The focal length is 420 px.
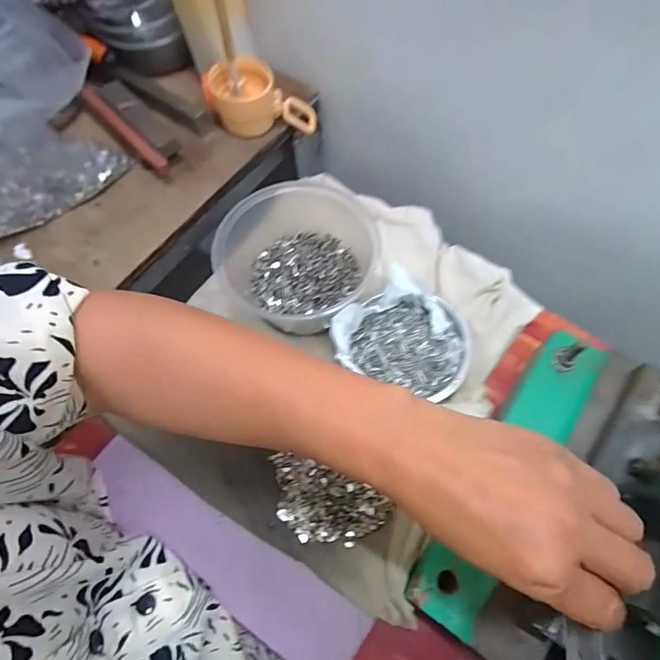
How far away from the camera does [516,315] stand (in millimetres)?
408

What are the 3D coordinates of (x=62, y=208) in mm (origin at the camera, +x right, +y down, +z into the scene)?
(-258, -117, 451)

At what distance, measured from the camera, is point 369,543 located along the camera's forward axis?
1.063ft

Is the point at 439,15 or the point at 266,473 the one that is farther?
the point at 439,15

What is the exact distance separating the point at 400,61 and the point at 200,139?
12.57 inches

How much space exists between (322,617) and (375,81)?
2.270ft

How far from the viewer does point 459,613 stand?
0.263m

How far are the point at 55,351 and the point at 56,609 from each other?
13.2cm

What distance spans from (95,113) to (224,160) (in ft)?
0.454

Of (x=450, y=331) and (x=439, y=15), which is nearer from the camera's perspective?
(x=450, y=331)

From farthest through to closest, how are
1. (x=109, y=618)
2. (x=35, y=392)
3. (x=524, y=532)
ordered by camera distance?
(x=109, y=618) → (x=35, y=392) → (x=524, y=532)

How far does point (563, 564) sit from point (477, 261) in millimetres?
340

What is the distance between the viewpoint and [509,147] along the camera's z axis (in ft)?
2.777

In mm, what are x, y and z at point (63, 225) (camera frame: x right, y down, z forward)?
(-256, -99, 445)

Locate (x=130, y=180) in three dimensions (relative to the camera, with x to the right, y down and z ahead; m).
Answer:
(-0.203, -0.152, 0.472)

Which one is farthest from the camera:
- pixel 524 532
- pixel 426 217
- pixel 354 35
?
pixel 354 35

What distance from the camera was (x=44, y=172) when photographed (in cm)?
44.7

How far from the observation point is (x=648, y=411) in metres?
0.287

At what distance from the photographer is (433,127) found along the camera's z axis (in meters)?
0.776

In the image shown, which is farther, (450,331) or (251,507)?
(450,331)

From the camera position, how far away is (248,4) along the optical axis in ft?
1.599

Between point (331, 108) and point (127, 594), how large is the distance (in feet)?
2.243

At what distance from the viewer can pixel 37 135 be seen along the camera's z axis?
1.309ft
